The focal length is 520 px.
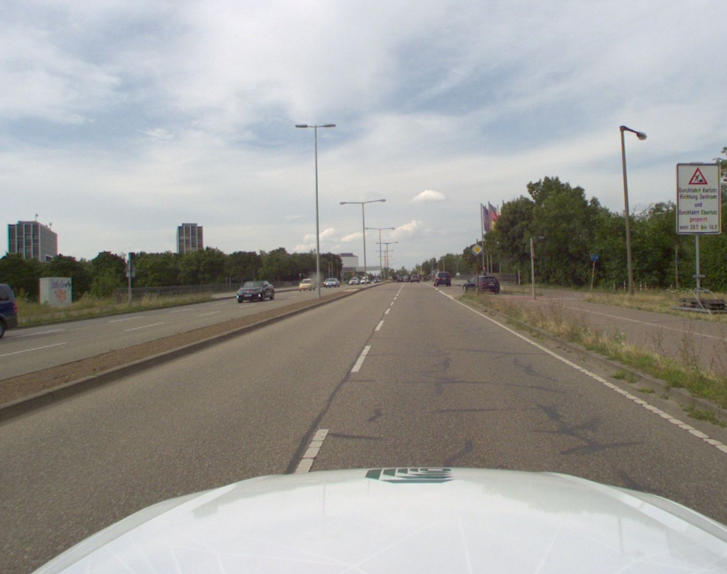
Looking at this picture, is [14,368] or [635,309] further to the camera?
[635,309]

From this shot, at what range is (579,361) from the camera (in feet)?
29.0

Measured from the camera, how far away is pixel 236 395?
23.2 ft

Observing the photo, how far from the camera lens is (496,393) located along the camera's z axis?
21.8 ft

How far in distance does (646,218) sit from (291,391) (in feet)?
119

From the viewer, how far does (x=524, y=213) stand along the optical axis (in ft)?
156

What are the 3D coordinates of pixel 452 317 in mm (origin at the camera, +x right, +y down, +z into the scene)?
(3179, 1035, 18013)

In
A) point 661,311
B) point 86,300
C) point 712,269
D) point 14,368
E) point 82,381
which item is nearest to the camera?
point 82,381

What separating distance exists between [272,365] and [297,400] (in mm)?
2568

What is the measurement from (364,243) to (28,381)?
56.5 m

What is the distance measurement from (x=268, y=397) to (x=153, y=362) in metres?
3.40

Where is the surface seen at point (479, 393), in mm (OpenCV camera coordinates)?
(1511, 1345, 6633)

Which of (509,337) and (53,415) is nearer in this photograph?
(53,415)

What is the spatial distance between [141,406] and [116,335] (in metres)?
10.8

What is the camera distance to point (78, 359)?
11.2 m

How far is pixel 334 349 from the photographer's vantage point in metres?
10.9

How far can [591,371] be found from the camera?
7.91 m

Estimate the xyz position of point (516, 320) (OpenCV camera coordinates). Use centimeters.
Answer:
(438, 93, 1457)

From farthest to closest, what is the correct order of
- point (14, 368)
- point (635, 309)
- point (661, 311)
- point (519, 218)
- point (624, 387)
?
point (519, 218) → point (635, 309) → point (661, 311) → point (14, 368) → point (624, 387)

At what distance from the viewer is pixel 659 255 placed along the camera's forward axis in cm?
3474

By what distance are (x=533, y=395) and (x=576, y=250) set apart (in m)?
37.4

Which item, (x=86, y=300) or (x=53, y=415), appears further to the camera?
(x=86, y=300)

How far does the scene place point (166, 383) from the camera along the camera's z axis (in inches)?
313
